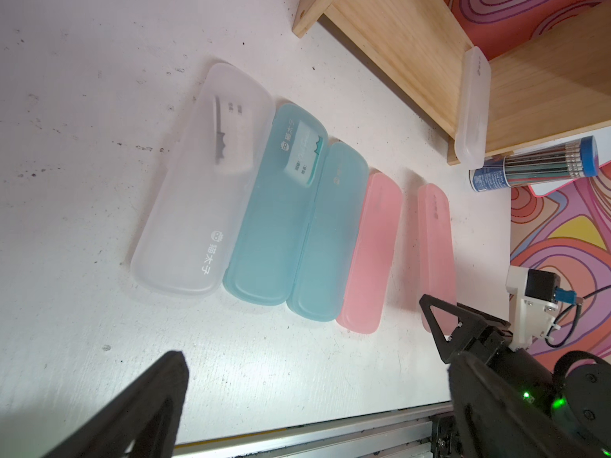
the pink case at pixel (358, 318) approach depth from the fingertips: 0.199 m.
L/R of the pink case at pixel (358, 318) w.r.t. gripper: Right.
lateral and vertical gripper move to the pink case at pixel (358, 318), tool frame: Right 0.046 m, then down 0.185 m.
